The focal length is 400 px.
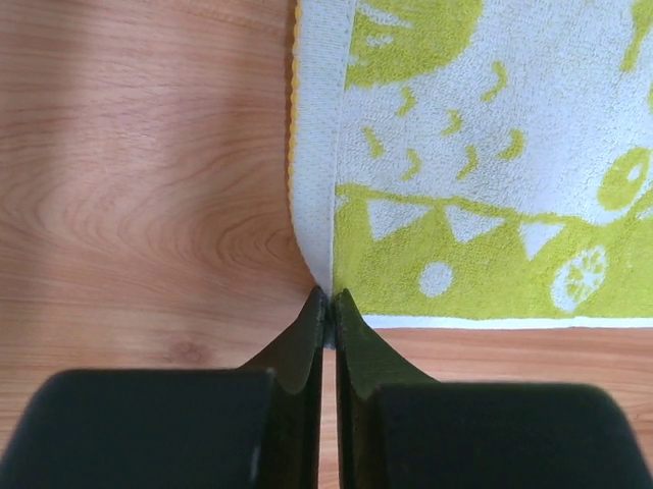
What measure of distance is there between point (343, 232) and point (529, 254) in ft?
0.264

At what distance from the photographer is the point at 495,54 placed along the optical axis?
12.3 cm

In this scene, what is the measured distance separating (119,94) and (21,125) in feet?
0.088

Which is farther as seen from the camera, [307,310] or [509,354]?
[509,354]

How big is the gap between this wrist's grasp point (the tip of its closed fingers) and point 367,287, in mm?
16

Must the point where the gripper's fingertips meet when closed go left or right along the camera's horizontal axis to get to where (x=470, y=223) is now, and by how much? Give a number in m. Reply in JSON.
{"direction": "right", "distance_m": 0.053}

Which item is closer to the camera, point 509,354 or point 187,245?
point 187,245

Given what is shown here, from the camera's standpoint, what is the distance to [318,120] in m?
0.121

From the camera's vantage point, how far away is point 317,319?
113 mm

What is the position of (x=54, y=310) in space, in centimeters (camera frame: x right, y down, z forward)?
(-9.2, 2.1, 13.0)

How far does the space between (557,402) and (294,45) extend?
10.9 cm

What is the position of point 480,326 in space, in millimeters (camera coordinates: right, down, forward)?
(65, 35, 177)

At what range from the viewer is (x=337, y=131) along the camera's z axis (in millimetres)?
124

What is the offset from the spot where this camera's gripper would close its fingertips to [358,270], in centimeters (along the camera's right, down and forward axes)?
(1.1, -1.2, 0.0)

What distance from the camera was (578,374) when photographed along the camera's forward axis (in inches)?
8.53

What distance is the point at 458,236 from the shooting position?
0.499 ft

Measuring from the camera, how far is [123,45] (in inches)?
4.03

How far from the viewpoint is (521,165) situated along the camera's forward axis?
0.469ft

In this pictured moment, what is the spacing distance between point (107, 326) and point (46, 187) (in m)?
0.051

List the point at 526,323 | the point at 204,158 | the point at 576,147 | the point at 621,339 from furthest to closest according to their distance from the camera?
the point at 621,339
the point at 526,323
the point at 576,147
the point at 204,158

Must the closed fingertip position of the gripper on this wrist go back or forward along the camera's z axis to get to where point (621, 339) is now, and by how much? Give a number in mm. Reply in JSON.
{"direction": "forward", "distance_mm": 62}

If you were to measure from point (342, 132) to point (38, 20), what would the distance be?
0.082m

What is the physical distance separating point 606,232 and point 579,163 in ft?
0.131

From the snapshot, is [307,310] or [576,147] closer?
[307,310]

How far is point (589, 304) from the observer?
186 mm

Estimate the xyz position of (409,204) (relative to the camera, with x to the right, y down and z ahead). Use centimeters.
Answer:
(2.7, -1.5, 14.2)

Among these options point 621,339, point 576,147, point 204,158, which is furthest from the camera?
point 621,339
